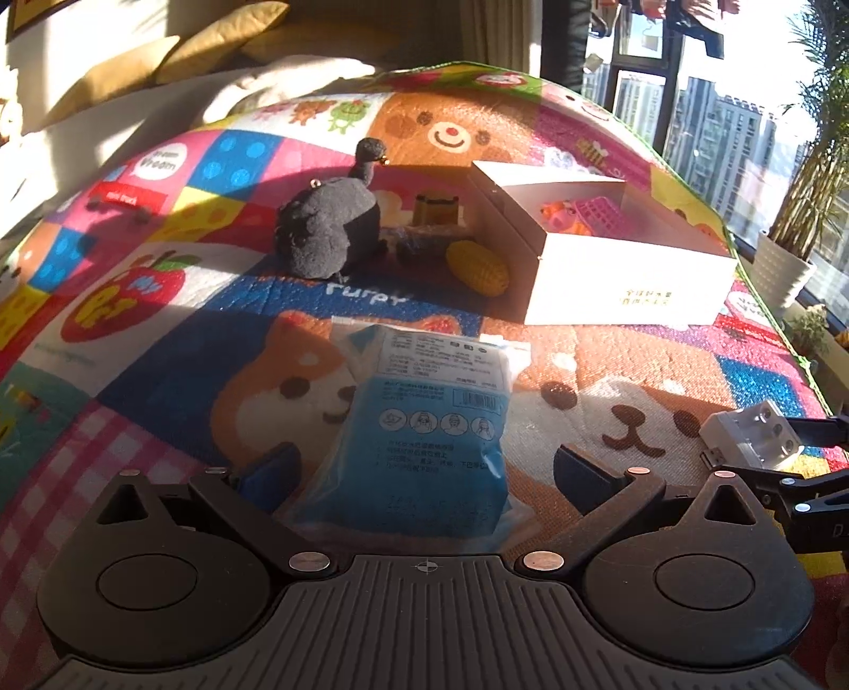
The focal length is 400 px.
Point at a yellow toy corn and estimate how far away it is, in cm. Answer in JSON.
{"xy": [477, 268], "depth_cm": 28.5}
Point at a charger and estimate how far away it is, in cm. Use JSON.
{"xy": [750, 434], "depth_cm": 17.5}
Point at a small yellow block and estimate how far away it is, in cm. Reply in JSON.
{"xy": [435, 210], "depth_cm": 33.9}
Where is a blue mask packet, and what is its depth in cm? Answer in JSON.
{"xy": [418, 424], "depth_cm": 12.6}
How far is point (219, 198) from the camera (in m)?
0.400
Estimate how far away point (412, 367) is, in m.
0.136
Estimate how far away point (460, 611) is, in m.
0.049
